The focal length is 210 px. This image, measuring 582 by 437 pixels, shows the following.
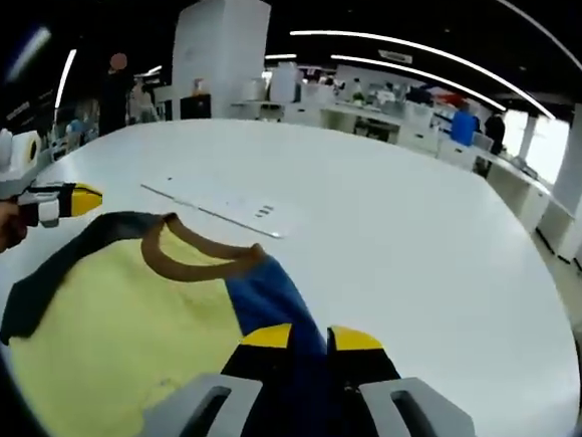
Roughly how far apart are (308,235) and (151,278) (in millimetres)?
156

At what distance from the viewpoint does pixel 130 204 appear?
0.252m

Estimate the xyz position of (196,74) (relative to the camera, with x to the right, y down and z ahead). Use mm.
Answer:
(-1360, -2008, 2277)

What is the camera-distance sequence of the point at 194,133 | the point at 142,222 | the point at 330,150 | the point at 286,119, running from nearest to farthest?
the point at 142,222
the point at 330,150
the point at 194,133
the point at 286,119

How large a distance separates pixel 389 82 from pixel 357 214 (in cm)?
548.9

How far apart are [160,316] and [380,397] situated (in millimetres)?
145

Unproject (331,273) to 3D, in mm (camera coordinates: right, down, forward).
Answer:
(34, 46, 173)

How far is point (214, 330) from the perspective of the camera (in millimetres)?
119

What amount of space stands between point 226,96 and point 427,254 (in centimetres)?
303.9

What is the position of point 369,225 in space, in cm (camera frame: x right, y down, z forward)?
(9.0, 0.8, 23.3)

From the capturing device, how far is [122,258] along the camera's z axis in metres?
0.159

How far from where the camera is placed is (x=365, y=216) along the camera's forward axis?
0.248 metres

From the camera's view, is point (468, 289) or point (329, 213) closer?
point (468, 289)

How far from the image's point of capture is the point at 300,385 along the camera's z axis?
0.291 feet

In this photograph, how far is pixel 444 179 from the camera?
1.336 feet

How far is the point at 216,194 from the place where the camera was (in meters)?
0.278

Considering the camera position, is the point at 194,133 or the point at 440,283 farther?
the point at 194,133

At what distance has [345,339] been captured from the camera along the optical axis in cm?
8.8

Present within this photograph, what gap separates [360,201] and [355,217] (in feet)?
0.143

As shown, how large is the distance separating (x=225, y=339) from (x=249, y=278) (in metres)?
0.048

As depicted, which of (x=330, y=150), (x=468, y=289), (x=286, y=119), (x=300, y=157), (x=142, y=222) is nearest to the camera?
(x=468, y=289)

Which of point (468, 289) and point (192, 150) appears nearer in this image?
point (468, 289)

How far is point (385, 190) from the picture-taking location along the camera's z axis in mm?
315
